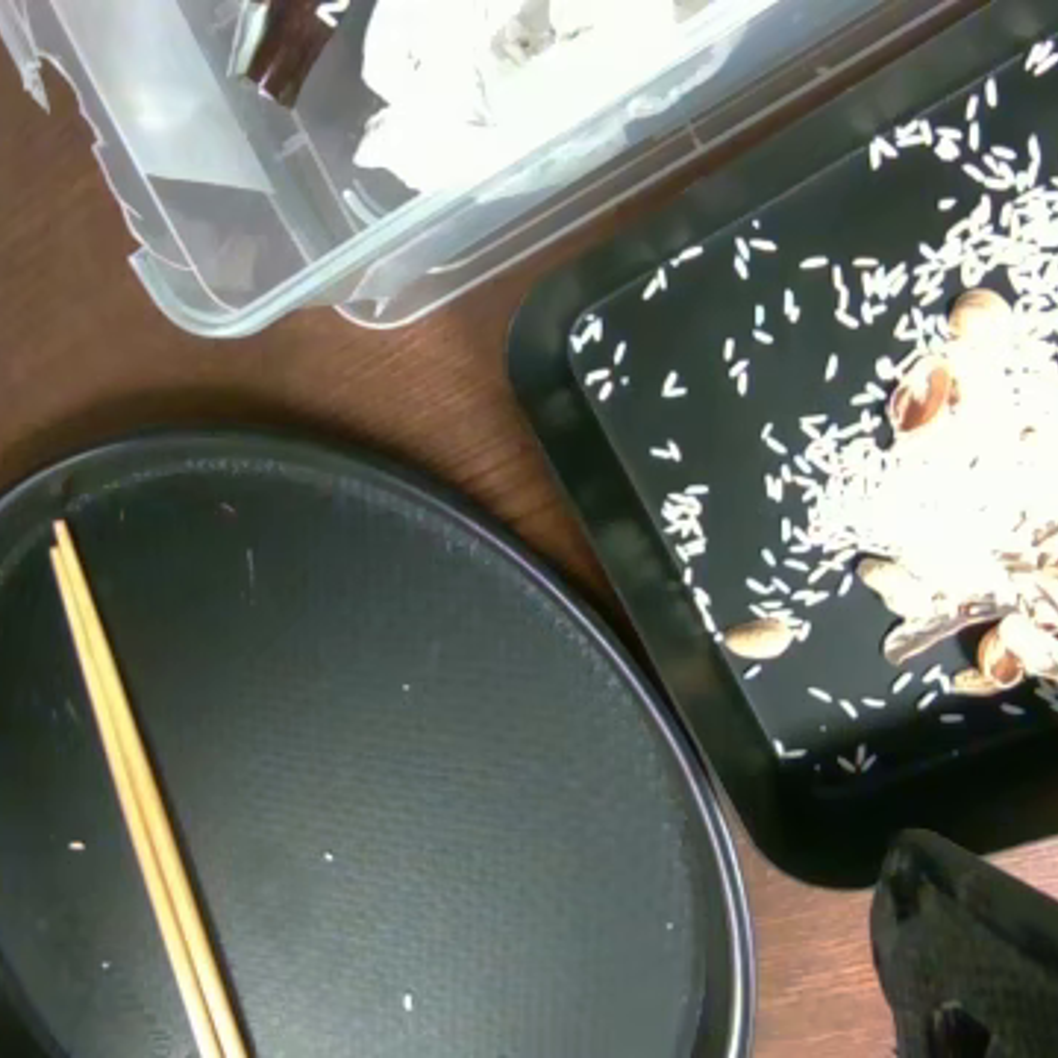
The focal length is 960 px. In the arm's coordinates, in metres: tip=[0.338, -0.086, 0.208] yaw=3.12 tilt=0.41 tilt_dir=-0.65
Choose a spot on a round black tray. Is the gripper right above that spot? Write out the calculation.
Round black tray: pixel (456, 836)
Spot straight below the gripper: (656, 519)
Offset right in the picture ≈ -0.063 m
Offset up in the picture ≈ -0.118 m
Picture right, in the arm's axes = (cos(yaw), sin(yaw)) = (cos(3.12), sin(3.12)) = (-1.000, 0.022)
Picture up, in the arm's axes = (-sin(yaw), cos(yaw)) = (-0.022, -1.000)
Move = offset right × picture right + offset up × picture up = -0.063 × (-1.000, 0.022) + (-0.118) × (-0.022, -1.000) = (0.066, 0.117) m
Target = tip + move = (0.338, -0.086) + (0.066, 0.117) = (0.404, 0.031) m
Distance to move = √(0.066² + 0.117²) = 0.134 m
Lined up (within 0.02 m)? 0.134 ≥ 0.02, so no
